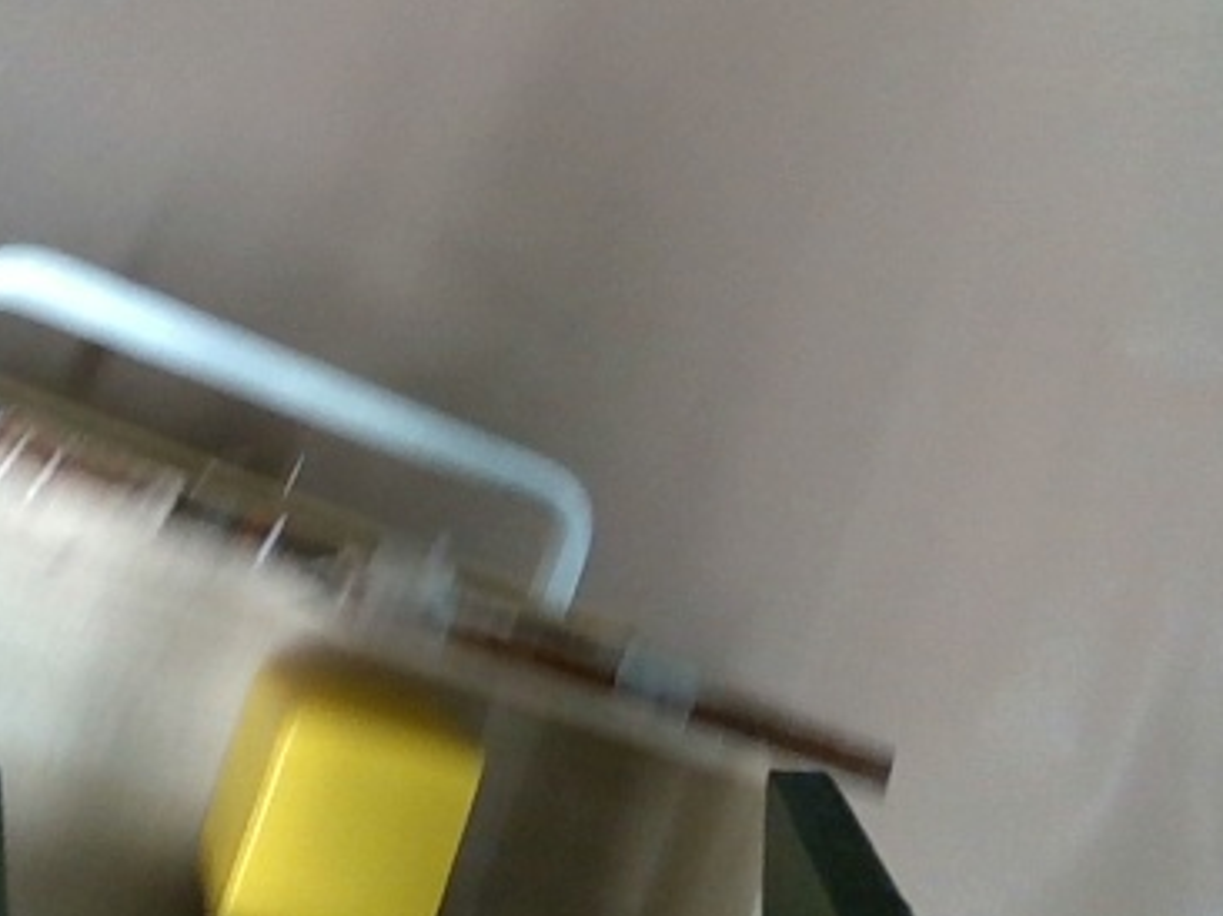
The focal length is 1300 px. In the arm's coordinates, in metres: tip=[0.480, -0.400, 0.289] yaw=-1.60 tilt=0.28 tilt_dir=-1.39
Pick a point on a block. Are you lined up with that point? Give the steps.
Block: at (349, 780)
Where the gripper would land: (254, 559)
Gap right in the picture ~ 0.016 m
Gap up in the picture ~ -0.047 m
Picture right, in the arm's axes = (cos(yaw), sin(yaw)) = (cos(-1.60), sin(-1.60)) = (-0.029, -1.000)
Picture up, in the arm's axes = (-sin(yaw), cos(yaw)) = (1.000, -0.029)
Move = gap right * picture right + gap up * picture up = 0.016 * (-0.029, -1.000) + (-0.047) * (1.000, -0.029) = (-0.047, -0.015) m
Goal = tip + move = (0.480, -0.400) + (-0.047, -0.015) = (0.433, -0.415) m
Length of the move = sqrt((-0.047)**2 + (-0.015)**2) = 0.049 m
Lined up (within 0.02 m)? 0.049 >= 0.02, so no
